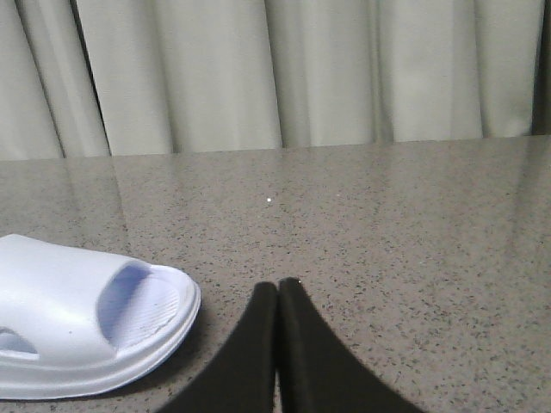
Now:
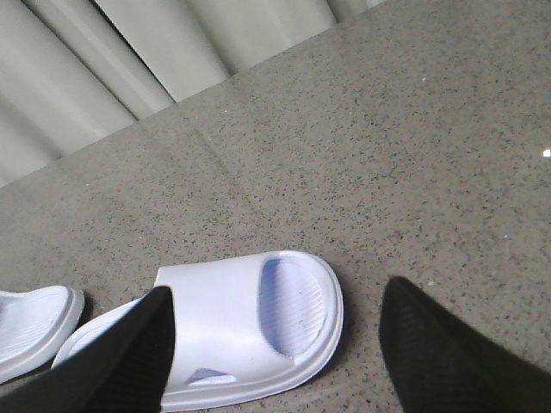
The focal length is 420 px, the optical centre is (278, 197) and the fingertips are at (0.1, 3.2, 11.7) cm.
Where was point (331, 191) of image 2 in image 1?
[227, 246]
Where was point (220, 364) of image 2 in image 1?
[30, 329]
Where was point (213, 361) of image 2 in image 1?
[23, 324]
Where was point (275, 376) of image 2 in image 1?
[87, 366]
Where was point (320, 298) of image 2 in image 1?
[175, 307]
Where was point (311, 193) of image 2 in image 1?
[206, 242]
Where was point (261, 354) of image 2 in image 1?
[84, 329]
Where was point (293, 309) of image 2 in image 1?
[140, 318]
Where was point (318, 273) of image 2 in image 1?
[184, 284]
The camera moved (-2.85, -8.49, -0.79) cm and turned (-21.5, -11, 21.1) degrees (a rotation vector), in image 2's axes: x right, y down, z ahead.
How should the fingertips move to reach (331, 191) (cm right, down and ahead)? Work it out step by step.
In image 1: (227, 246)
Lens distortion: small
Without the rotation = (227, 246) rotated by (21.5, 11, -21.1) degrees = (299, 89)
Parallax in y = 89 - 191 = -102 px
Pixels from centre = 89 - 197 = -108 px
Depth = (focal length · move down - pixels from centre · move ahead) / parallax = (420 · (-8.49) - (-108) · (-0.79)) / (-102) = (-3565.8 - 85.32) / (-102) = -3651.12 / (-102) = 35.8 cm
Right of the camera = (x - centre x) · depth / focal length = (331 - 278) · 35.8 / 420 = 4.5 cm
Down from the camera = (y - centre y) · depth / focal length = (191 - 197) · 35.8 / 420 = -0.5 cm
Offset = (right, down, depth) - fingertips = (4.5, -0.5, 35.8) - (0.1, 3.2, 11.7) = (4.4, -3.7, 24.1) cm
Would the fingertips close on that exact spot? no
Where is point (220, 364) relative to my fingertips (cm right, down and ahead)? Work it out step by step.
In image 1: (30, 329)
Lens distortion: small
Without the rotation = (30, 329) rotated by (21.5, 11, -21.1) degrees = (168, 221)
Parallax in y = 221 - 364 = -143 px
Pixels from centre = 221 - 197 = 24 px
Depth = (focal length · move down - pixels from centre · move ahead) / parallax = (420 · (-8.49) - 24 · (-0.79)) / (-143) = (-3565.8 - (-18.96)) / (-143) = -3546.84 / (-143) = 24.8 cm
Right of the camera = (x - centre x) · depth / focal length = (220 - 278) · 24.8 / 420 = -3.4 cm
Down from the camera = (y - centre y) · depth / focal length = (364 - 197) · 24.8 / 420 = 9.9 cm
Offset = (right, down, depth) - fingertips = (-3.4, 9.9, 24.8) - (0.1, 3.2, 11.7) = (-3.5, 6.7, 13.1) cm
Would the fingertips close on that exact spot? no
